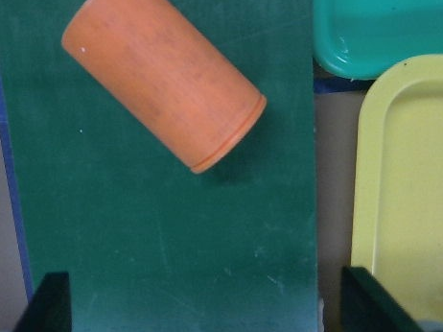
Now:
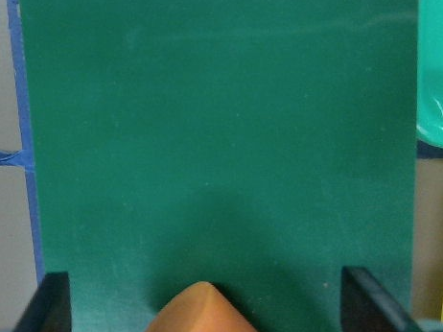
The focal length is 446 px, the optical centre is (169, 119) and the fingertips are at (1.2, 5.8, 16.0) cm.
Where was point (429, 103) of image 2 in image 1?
[336, 41]
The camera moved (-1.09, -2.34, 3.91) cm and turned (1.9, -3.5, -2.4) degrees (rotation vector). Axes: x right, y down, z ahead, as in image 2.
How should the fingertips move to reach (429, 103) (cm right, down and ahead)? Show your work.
Match in image 1: (336, 41)
Lens distortion: small
Corrected for the turn = (336, 41) rotated by (-1.9, 3.5, 2.4) degrees = (370, 62)
Disparity in x = 370 - 429 = -59 px
Pixels from centre = 370 - 169 = 201 px
Depth = (focal length · move right - pixels from centre · move ahead) / disparity = (446 · (-1.09) - 201 · 3.91) / (-59) = (-486.14 - 785.91) / (-59) = -1272.05 / (-59) = 21.6 cm
Right of the camera = (x - centre x) · depth / focal length = (429 - 169) · 21.6 / 446 = 12.6 cm
Down from the camera = (y - centre y) · depth / focal length = (103 - 119) · 21.6 / 446 = -0.8 cm
From the fingertips = (right, down, depth) - fingertips = (12.6, -0.8, 21.6) - (1.2, 5.8, 16.0) = (11.4, -6.6, 5.6) cm
Between the fingers? no
